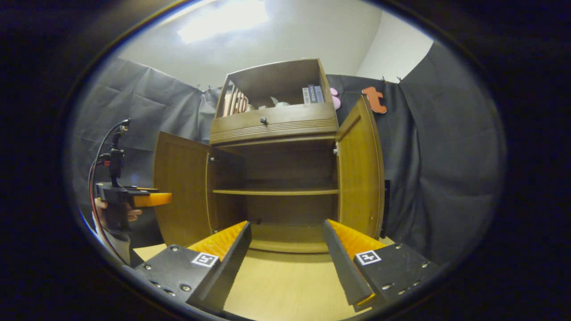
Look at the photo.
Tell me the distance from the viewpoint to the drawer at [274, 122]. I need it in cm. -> 51.5 cm.
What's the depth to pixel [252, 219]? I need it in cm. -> 86.6 cm.
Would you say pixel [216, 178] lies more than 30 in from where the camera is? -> No.
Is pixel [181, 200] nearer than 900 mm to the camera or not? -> Yes.
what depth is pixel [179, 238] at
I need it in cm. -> 33.5 cm.
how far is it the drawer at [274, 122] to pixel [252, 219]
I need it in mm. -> 714 mm.
